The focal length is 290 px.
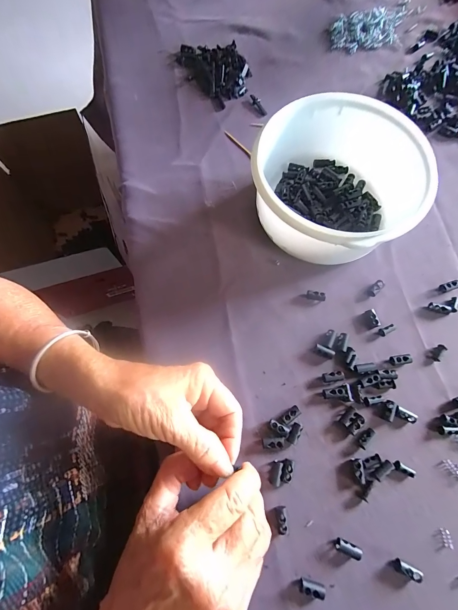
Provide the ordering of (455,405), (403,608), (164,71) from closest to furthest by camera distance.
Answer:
(403,608), (455,405), (164,71)

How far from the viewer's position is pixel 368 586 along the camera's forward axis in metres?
0.23

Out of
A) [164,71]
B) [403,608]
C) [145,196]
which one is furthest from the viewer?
[164,71]

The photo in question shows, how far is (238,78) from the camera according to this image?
0.38 metres

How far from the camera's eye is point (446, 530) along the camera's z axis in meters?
0.24

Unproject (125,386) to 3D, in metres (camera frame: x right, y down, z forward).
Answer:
(-0.071, 0.056, 0.200)

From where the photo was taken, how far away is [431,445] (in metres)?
0.26

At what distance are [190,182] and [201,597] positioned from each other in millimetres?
355

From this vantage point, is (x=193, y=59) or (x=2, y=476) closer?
(x=2, y=476)

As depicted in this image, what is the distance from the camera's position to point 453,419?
0.26 meters

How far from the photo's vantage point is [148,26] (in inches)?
16.71

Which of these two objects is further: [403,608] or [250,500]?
[403,608]

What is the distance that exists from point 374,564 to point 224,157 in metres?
0.42

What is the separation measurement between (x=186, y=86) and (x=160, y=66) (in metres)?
0.05

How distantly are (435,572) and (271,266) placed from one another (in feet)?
0.95

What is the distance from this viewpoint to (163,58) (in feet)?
1.32

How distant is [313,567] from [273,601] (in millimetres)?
39

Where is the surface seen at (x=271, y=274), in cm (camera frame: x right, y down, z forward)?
(4.5, -3.2, 30.7)

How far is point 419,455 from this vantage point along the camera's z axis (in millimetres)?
253

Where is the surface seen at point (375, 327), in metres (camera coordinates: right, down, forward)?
(0.146, 0.022, 0.290)

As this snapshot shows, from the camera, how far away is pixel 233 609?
0.16m

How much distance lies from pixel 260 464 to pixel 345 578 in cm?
10.1

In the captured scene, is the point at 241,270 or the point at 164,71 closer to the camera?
the point at 241,270
